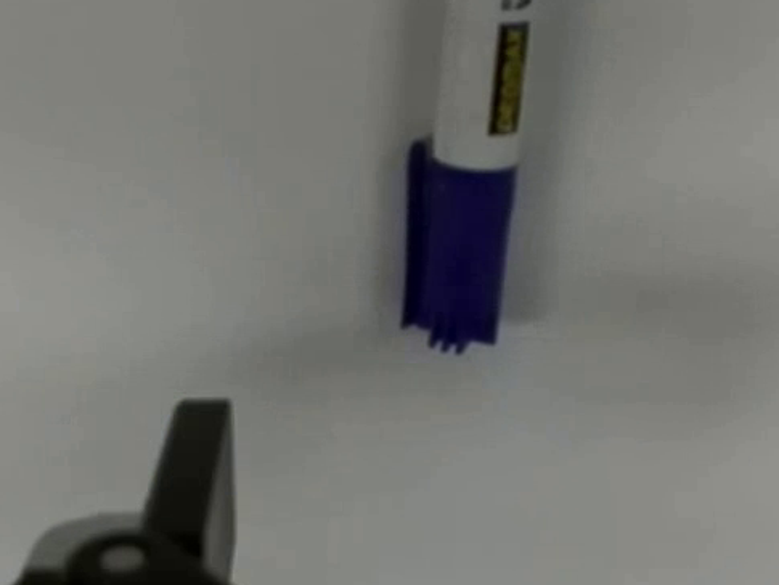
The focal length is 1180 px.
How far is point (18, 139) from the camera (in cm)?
22.0
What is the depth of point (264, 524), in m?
0.261
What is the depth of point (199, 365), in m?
0.243
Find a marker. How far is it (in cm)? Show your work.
Location: (466, 156)
Edges: (443, 28), (533, 39)
Apparent span = √((533 - 443)² + (39 - 28)²) = 91 px
True span ≈ 1.5 cm
Distance = focal length · true span / apparent span = 1180 · 1.5 / 91 = 19.5 cm
